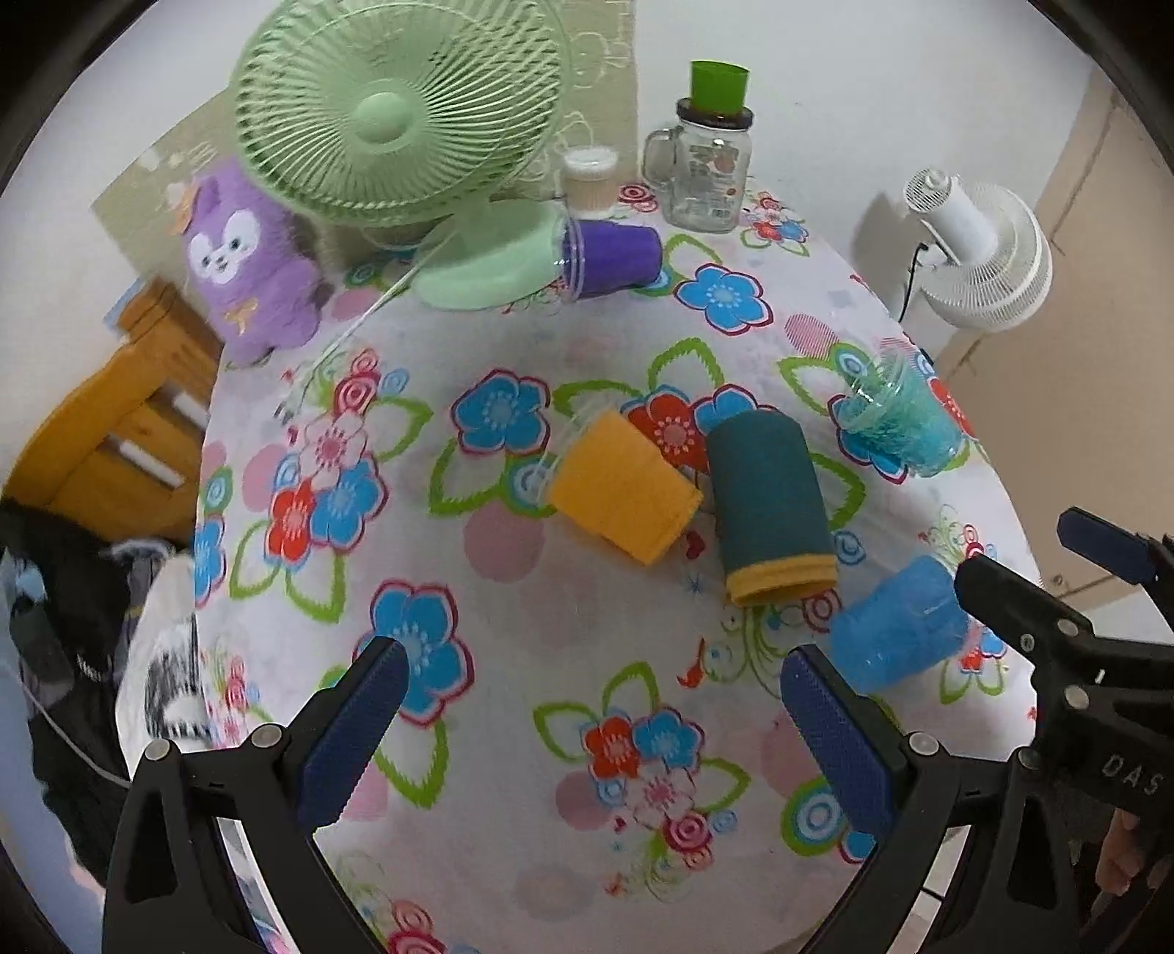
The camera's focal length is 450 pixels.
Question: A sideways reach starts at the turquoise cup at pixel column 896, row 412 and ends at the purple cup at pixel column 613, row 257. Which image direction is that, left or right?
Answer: left

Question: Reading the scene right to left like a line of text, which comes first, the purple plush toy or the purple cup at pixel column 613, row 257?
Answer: the purple cup

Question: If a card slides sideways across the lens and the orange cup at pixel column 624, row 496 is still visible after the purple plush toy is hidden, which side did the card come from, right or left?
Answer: left

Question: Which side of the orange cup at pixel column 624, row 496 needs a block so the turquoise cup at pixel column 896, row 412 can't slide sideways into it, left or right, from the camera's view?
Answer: right

